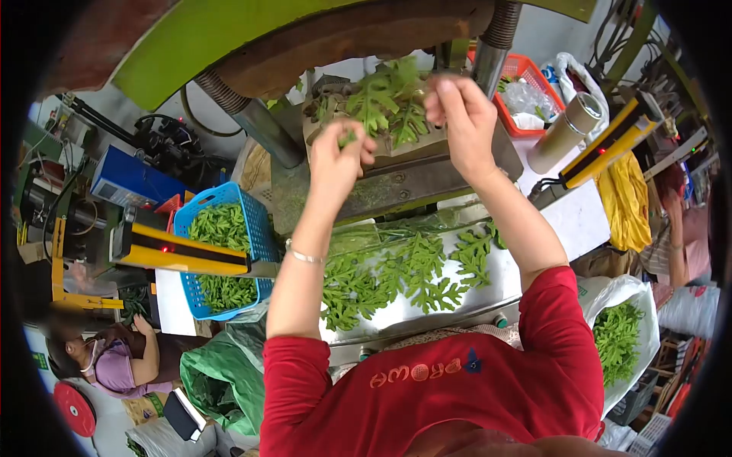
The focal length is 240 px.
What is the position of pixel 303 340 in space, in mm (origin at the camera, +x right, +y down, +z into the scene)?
(-87, 146, 272)

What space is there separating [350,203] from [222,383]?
83.8cm

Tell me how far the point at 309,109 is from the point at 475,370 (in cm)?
47.4

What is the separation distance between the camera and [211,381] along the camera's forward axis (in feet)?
1.867

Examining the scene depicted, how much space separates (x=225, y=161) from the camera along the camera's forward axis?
121.0cm

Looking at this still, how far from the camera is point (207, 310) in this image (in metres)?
0.566

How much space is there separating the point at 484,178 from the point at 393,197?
0.174m

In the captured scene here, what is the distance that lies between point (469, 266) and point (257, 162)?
81.8cm

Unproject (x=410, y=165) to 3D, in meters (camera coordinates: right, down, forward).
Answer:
(0.065, -0.104, 0.369)

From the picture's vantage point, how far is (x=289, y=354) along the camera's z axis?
257 mm

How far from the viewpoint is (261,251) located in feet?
1.883

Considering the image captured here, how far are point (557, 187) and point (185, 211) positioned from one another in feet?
3.031

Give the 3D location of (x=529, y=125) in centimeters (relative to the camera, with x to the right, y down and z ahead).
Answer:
(35.4, -23.1, 39.7)

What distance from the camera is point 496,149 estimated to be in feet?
1.194

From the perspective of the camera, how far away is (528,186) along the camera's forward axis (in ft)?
1.445

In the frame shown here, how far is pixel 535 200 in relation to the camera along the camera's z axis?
0.357m

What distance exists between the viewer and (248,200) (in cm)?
59.6
